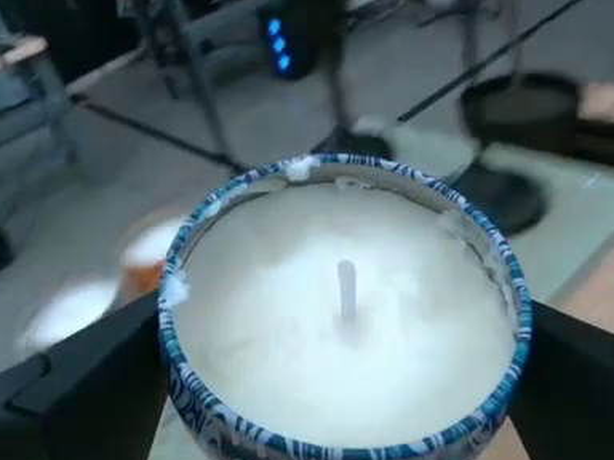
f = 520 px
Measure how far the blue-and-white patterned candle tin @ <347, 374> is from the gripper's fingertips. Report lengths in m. The fingertips are 0.016 meters from the blue-and-white patterned candle tin @ <347, 374>.
